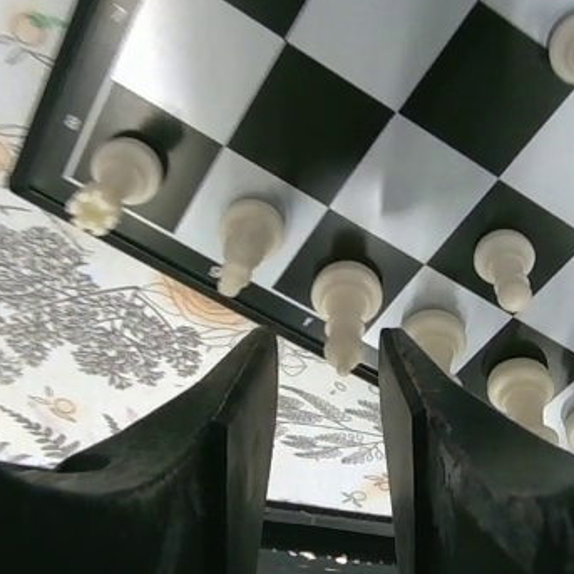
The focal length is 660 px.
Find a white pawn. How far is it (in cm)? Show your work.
Position in the image: (251, 226)
Endpoints: (222, 247), (274, 249)
Size in pixels = √((274 − 222)² + (249 − 247)²) = 52 px
Actual size ≈ 1.4 cm
Depth = focal length × actual size / size in pixels = 660 × 1.4 / 52 = 17.8 cm
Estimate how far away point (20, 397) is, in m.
0.247
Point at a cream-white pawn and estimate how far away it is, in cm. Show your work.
Position in the image: (345, 293)
Endpoints: (347, 261), (347, 374)
Size in pixels = 374 − 261 = 113 px
Actual size ≈ 3.1 cm
Depth = focal length × actual size / size in pixels = 660 × 3.1 / 113 = 18.1 cm
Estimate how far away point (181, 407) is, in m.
0.098
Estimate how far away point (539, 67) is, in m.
0.152
